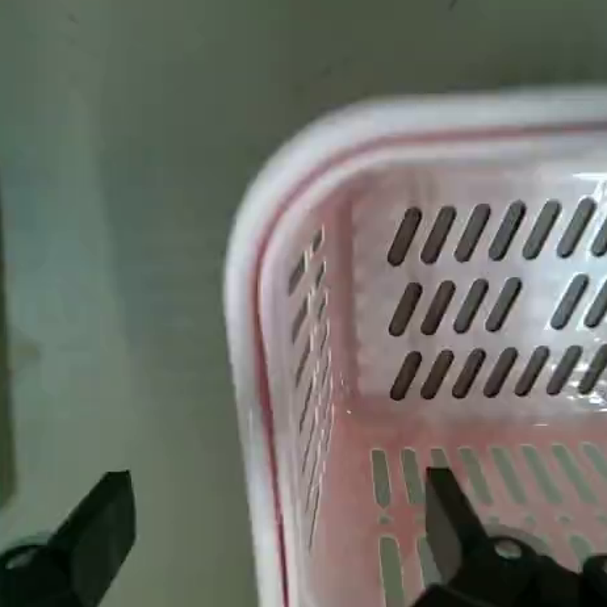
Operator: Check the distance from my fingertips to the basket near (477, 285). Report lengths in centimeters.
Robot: 17.5
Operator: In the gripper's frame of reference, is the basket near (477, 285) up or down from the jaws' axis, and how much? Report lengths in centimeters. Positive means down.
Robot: -4.5
